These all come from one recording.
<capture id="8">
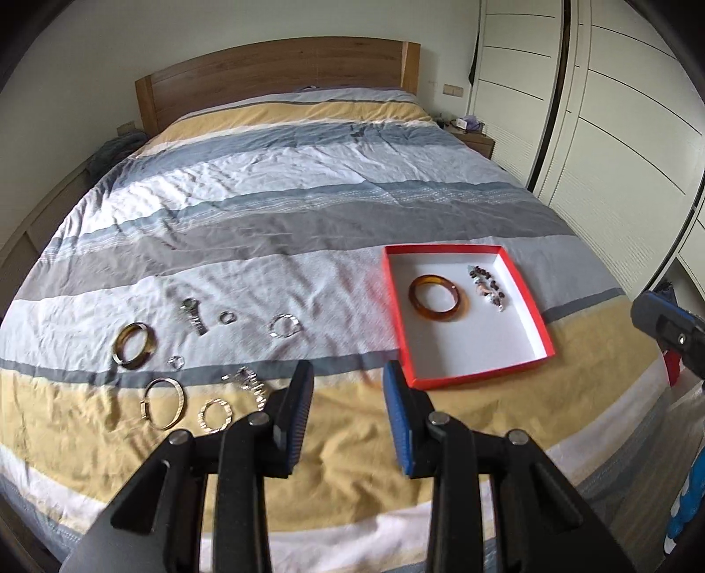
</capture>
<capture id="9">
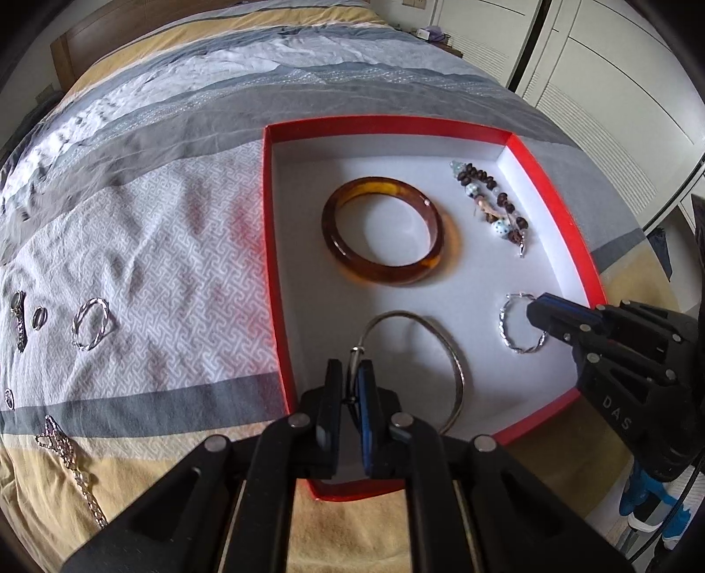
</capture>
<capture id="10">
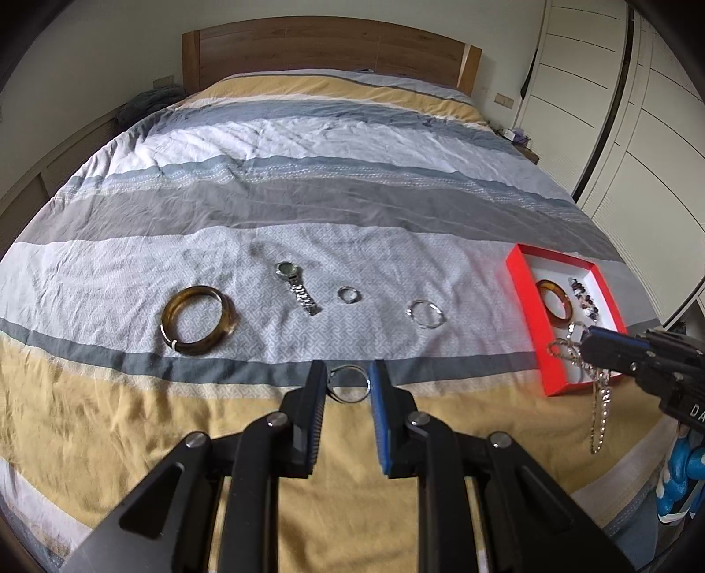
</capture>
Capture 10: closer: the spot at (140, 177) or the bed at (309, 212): the bed at (309, 212)
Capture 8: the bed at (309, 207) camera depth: 20.6 in
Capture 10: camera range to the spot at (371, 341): 9.6 in
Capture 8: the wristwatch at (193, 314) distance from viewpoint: 13.3 in
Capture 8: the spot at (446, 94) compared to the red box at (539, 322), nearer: the red box at (539, 322)
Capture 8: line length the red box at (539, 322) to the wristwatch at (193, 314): 19.0 in
